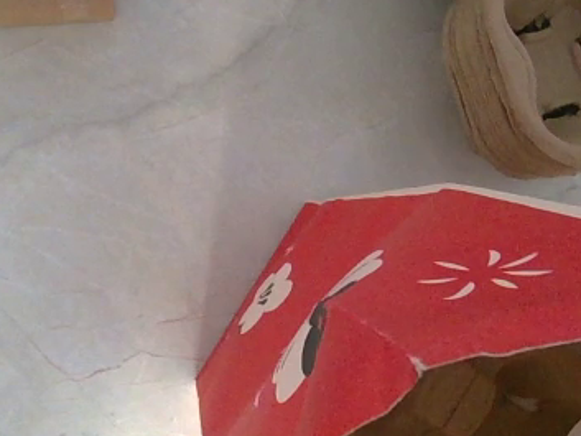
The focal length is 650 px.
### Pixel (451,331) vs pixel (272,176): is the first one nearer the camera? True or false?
true

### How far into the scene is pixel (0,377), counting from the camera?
30.5 centimetres

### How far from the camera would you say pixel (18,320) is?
31.0 centimetres

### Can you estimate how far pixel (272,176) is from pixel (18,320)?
14.6 centimetres

